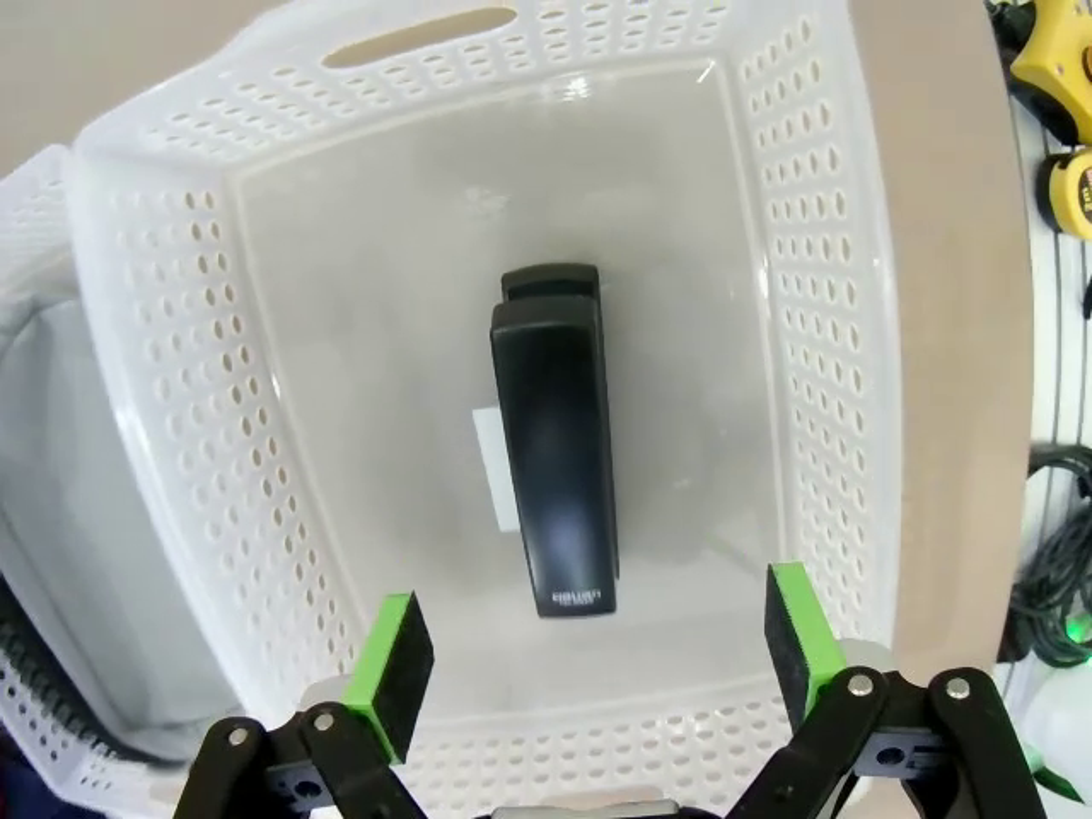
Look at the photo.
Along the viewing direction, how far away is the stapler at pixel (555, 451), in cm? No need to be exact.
Roughly 18 centimeters.
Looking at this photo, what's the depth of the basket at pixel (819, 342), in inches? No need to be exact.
The camera is 7 inches from the basket at pixel (819, 342).
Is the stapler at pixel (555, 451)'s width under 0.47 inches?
no
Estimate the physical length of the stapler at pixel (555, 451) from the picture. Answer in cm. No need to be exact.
Somewhere around 12 centimeters.
